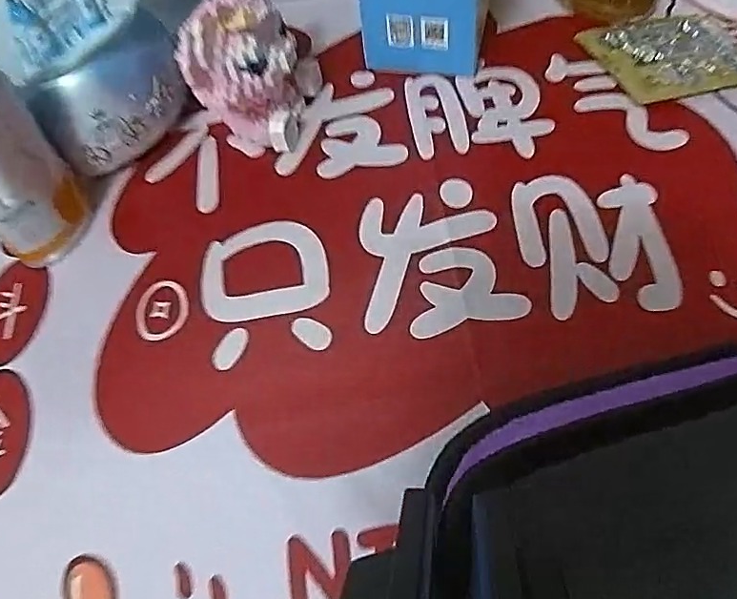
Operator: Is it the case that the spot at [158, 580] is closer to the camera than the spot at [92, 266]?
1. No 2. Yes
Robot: 2. Yes
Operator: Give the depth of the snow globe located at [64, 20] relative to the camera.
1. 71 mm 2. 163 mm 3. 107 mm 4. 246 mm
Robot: 4. 246 mm
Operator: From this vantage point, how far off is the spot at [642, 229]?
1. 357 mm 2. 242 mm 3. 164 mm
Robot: 2. 242 mm
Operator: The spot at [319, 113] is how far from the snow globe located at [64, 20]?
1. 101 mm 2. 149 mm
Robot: 2. 149 mm
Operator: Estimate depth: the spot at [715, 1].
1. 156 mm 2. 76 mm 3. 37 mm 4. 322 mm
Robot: 4. 322 mm
